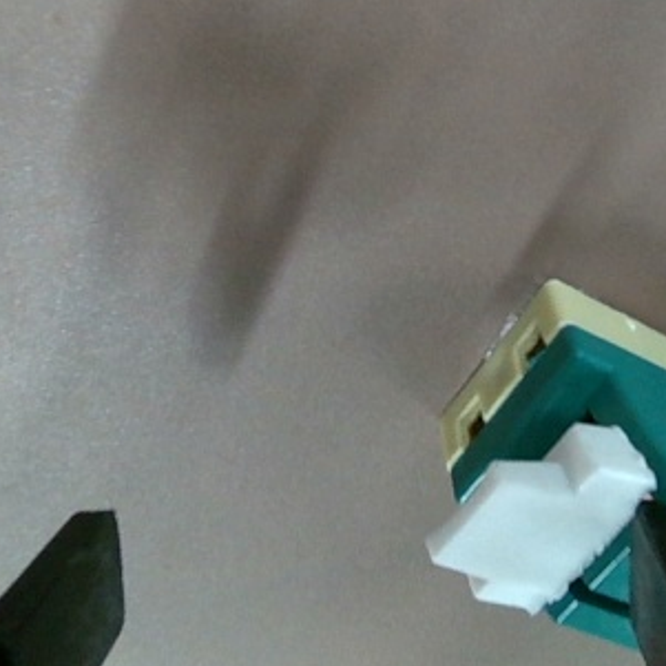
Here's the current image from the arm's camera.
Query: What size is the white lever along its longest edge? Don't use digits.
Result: Four centimetres
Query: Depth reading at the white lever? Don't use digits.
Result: Fourteen centimetres
